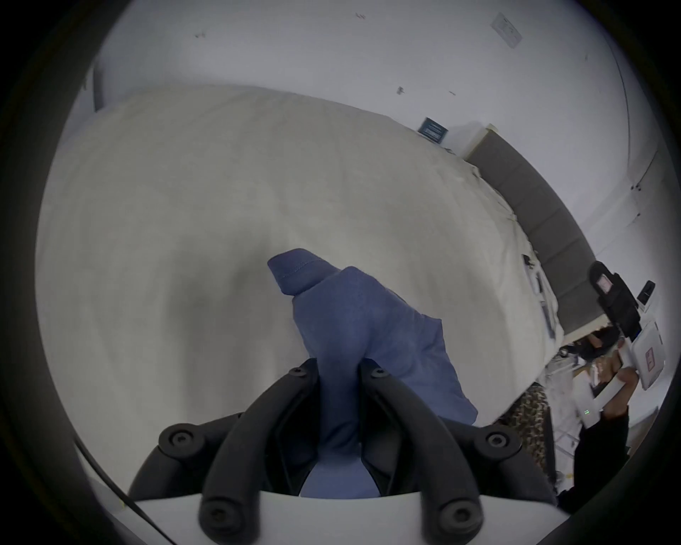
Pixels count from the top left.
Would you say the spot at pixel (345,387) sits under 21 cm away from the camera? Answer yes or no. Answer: yes
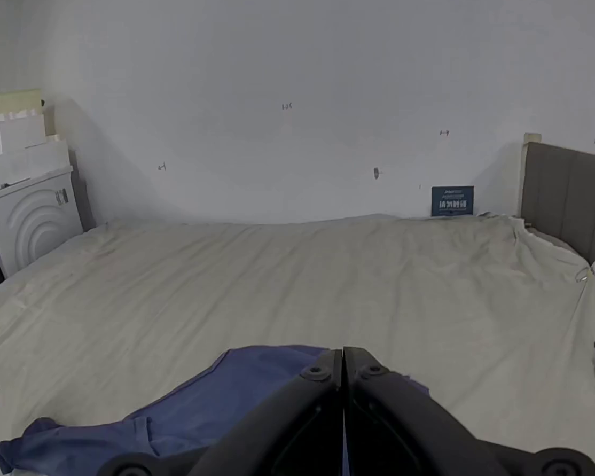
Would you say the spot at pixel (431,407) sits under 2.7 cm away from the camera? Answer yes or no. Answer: no
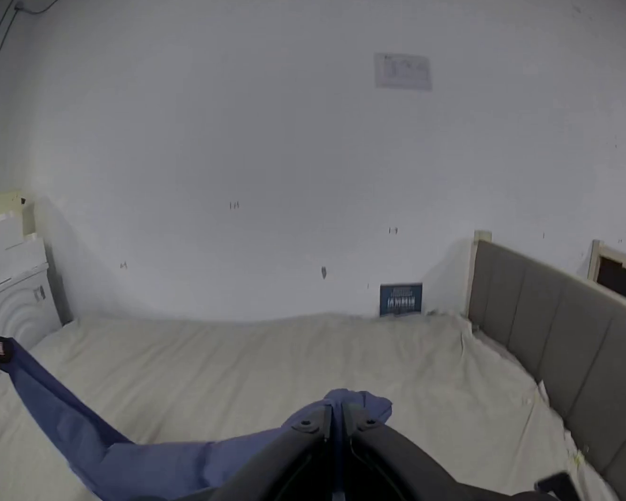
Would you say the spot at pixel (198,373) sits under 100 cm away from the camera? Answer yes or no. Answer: yes
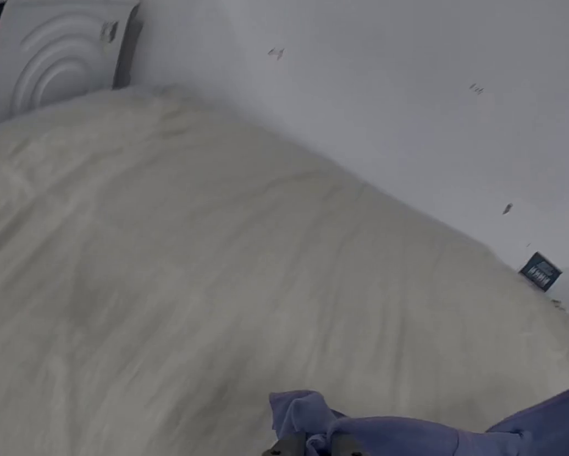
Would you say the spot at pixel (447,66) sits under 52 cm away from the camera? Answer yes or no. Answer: no
